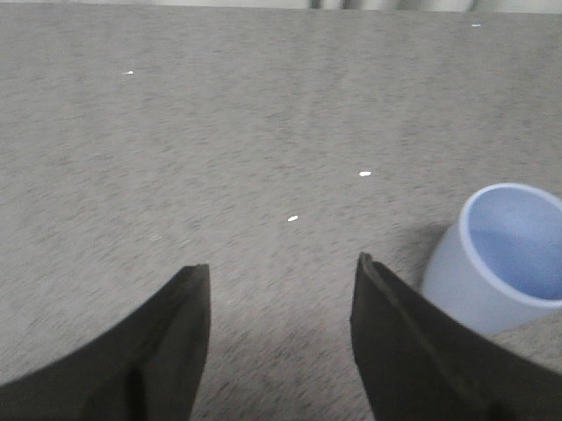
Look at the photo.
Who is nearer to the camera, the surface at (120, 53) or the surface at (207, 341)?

The surface at (207, 341).

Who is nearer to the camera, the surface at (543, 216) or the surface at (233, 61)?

The surface at (543, 216).

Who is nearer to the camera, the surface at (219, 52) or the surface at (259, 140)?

The surface at (259, 140).

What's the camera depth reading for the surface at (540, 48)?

53.4 centimeters.

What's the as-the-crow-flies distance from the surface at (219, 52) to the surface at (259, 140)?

13.6 centimeters.

